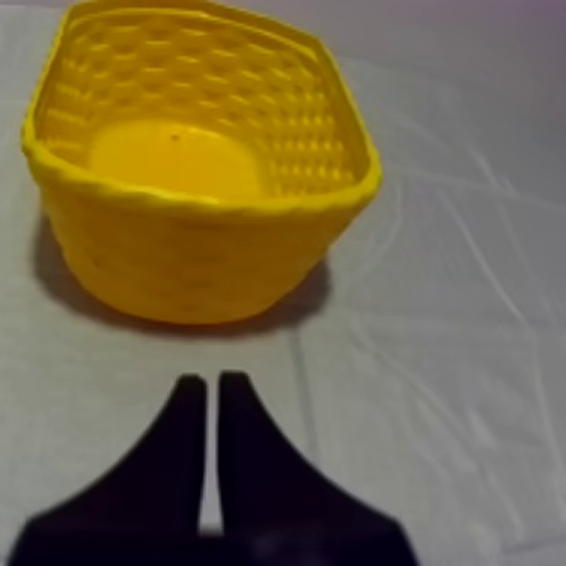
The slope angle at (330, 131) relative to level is 82°.
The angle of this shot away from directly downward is 45°.
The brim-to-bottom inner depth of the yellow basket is 10.5 centimetres.
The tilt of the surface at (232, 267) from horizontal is 83°.
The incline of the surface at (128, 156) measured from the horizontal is 3°.
